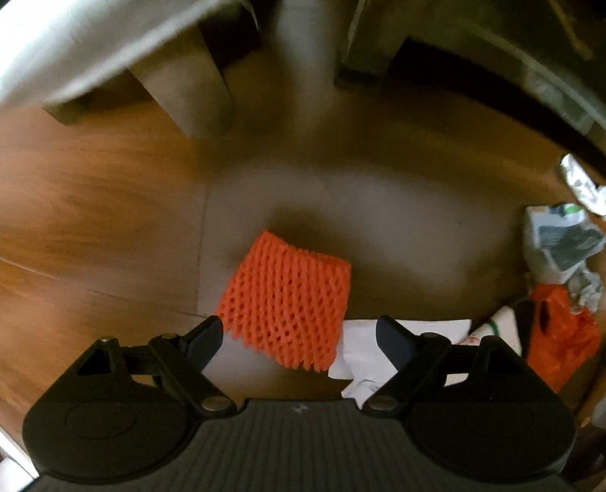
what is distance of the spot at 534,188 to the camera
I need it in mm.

206 mm

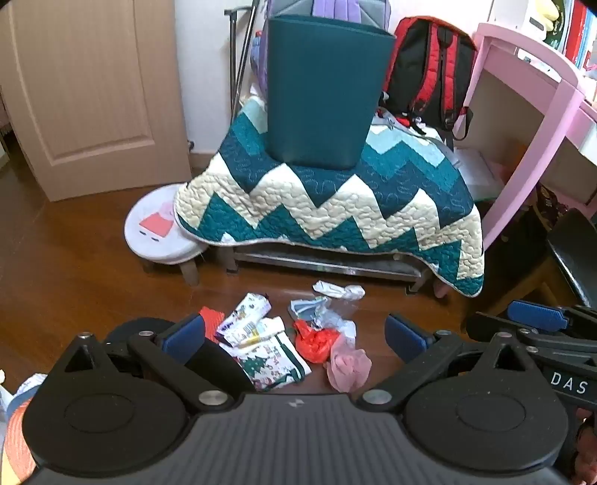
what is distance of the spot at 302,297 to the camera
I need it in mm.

804 mm

